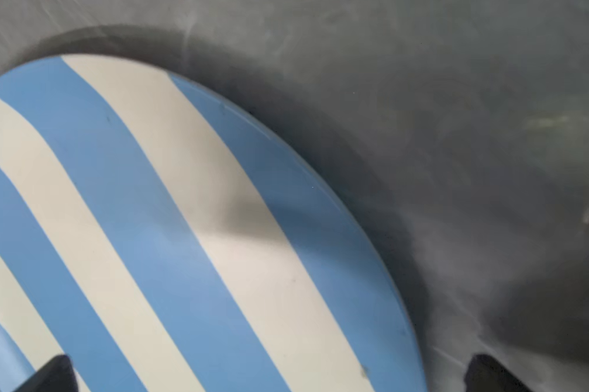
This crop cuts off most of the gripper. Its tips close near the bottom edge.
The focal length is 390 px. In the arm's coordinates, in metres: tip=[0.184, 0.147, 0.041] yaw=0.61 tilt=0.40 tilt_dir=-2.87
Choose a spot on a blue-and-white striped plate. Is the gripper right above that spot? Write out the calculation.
Blue-and-white striped plate: pixel (149, 243)
Spot straight below the gripper: (306, 306)
Error right in the image: about -0.056 m
Error up in the image: about 0.007 m
Image right, in the arm's axes = (cos(yaw), sin(yaw)) = (cos(0.61), sin(0.61)) = (0.820, 0.573)
Image up, in the arm's axes = (-sin(yaw), cos(yaw)) = (-0.573, 0.820)
Move = error right * image right + error up * image up = -0.056 * (0.820, 0.573) + 0.007 * (-0.573, 0.820) = (-0.050, -0.026) m
Goal = tip + move = (0.184, 0.147) + (-0.050, -0.026) = (0.134, 0.121) m
Distance to move = sqrt((-0.050)^2 + (-0.026)^2) = 0.056 m
Lined up (within 0.02 m)? 0.056 >= 0.02, so no
